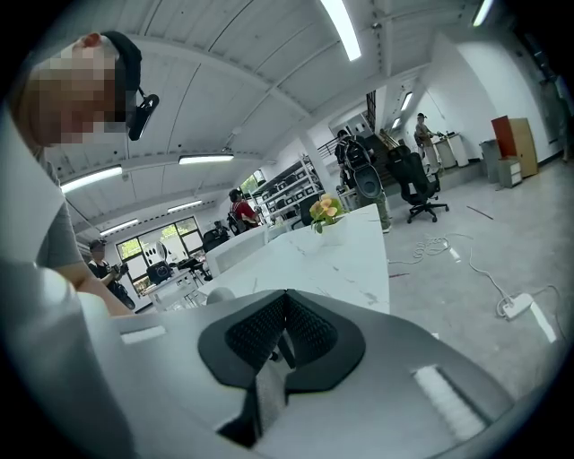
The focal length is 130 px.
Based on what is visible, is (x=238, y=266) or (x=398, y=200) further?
(x=398, y=200)

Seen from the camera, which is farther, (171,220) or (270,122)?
(171,220)

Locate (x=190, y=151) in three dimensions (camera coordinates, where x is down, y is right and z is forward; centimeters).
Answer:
(-151.3, -199.7, 226.2)

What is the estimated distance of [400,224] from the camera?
1.842 m

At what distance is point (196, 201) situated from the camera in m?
4.248

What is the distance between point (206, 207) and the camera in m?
5.058

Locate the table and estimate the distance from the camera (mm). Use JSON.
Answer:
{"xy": [314, 260], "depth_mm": 359}

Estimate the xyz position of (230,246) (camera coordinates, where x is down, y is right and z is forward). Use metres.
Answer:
(0.114, -0.286, 0.658)

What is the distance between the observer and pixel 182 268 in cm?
210.4

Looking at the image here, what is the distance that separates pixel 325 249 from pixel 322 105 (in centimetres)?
368.9

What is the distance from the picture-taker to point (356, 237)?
0.371m

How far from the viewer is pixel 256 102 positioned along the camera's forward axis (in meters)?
1.911

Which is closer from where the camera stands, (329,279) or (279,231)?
(329,279)

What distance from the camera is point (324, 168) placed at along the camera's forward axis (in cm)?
314.6

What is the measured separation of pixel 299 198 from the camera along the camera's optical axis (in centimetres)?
338.3

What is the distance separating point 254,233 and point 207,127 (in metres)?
2.471

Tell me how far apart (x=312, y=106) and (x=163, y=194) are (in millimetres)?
4634

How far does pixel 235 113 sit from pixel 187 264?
116.33 inches
